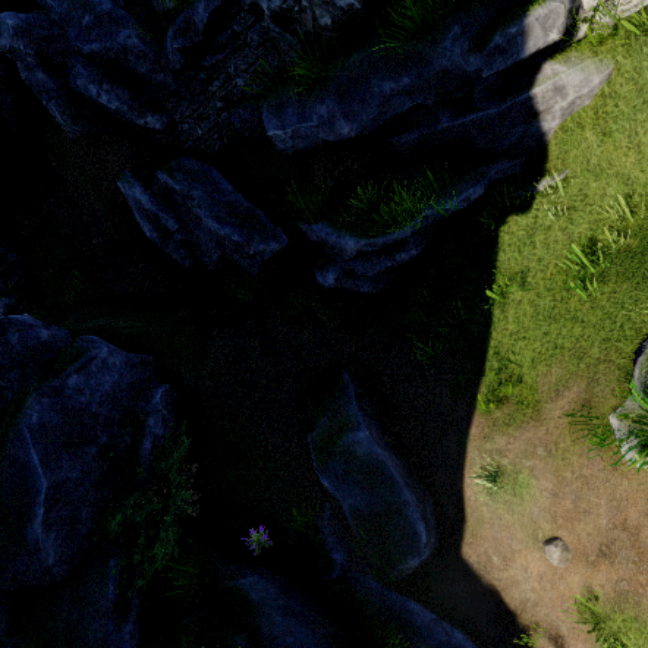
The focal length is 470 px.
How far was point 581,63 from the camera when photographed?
6.96 meters

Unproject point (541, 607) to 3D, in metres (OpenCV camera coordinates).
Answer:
(2.86, 3.81, 6.31)

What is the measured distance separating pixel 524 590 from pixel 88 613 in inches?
237

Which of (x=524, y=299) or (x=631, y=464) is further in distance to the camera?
(x=524, y=299)

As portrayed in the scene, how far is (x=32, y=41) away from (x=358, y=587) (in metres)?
12.4

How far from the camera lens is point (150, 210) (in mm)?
10873

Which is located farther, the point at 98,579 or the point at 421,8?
the point at 421,8

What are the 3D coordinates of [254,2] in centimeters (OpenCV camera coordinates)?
(-127, -545, 851)

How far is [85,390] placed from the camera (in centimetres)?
759

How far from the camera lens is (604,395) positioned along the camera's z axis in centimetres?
585

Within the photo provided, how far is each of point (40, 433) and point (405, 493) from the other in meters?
5.67

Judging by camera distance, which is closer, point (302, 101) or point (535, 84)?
point (535, 84)

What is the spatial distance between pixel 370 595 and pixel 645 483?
3.70 metres

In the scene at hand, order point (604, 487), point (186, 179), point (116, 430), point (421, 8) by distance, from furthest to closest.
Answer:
point (186, 179) > point (116, 430) > point (421, 8) > point (604, 487)

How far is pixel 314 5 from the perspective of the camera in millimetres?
8047

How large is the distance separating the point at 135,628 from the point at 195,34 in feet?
32.8

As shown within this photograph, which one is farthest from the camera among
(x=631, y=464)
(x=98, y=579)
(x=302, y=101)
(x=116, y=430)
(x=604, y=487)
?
(x=302, y=101)

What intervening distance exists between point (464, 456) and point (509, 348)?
1.80 metres

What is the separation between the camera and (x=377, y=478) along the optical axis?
7.29m

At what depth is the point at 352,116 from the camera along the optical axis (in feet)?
26.6

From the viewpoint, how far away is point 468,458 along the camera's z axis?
7.39 metres

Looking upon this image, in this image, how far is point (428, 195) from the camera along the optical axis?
25.6 ft

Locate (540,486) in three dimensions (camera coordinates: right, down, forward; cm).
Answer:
(278, 216, 635)
